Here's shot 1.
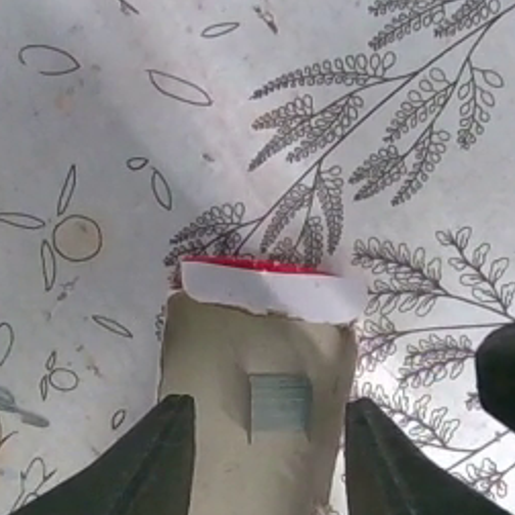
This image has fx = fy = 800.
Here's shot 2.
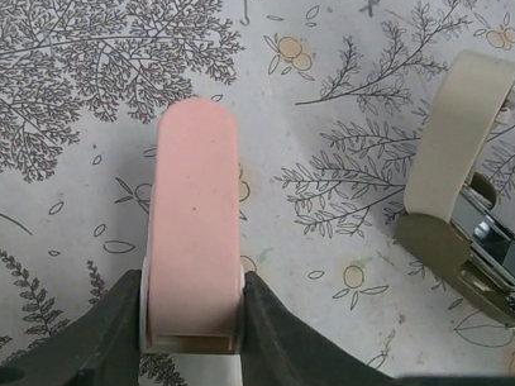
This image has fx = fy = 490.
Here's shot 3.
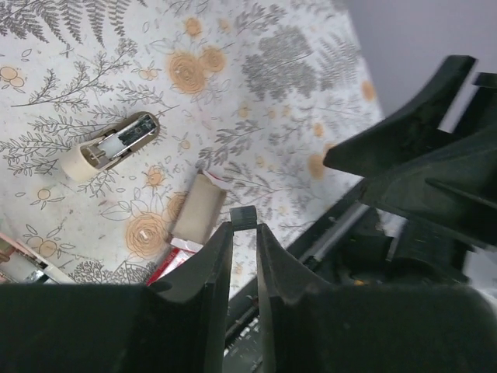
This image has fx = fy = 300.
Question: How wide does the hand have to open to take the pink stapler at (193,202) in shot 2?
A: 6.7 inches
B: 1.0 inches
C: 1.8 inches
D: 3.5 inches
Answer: B

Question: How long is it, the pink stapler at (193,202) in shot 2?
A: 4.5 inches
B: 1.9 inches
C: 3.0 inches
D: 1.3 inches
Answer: C

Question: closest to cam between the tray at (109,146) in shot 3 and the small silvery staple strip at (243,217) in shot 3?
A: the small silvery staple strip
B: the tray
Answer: A

